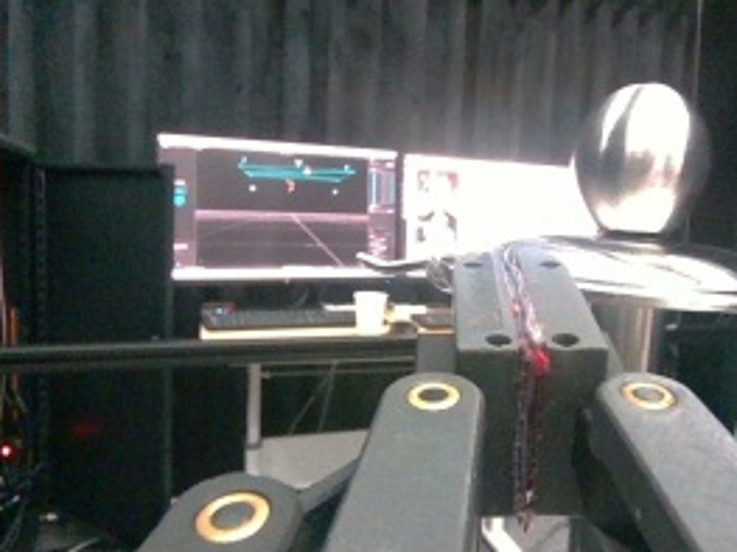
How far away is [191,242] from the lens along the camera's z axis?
1.487m

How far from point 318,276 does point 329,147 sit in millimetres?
326

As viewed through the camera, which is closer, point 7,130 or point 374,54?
point 7,130

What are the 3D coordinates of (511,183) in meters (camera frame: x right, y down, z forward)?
(0.409, -0.264, 1.695)

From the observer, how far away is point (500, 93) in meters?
2.071

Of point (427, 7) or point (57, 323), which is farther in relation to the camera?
point (427, 7)

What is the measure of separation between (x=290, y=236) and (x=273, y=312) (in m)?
0.197

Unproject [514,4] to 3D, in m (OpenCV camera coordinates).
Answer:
(0.508, -0.944, 2.057)

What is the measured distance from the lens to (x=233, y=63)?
1.858m

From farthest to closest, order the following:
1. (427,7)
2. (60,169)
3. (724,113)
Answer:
(427,7) → (60,169) → (724,113)

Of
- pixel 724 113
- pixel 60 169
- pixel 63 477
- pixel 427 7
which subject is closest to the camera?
pixel 724 113

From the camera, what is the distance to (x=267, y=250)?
5.037 feet

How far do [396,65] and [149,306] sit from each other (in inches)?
42.46

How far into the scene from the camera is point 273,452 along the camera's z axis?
1.601 meters

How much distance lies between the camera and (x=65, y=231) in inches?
65.08

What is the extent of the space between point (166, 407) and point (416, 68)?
50.04 inches

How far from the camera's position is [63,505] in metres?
1.833

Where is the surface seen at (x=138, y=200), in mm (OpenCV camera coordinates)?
(-525, -176, 1483)

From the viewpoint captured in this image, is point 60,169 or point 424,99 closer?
point 60,169

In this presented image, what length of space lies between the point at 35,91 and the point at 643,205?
193.0 cm

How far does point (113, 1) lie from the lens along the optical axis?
1.767m

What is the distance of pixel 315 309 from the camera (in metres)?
1.584

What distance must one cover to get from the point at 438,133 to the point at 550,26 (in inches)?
22.96
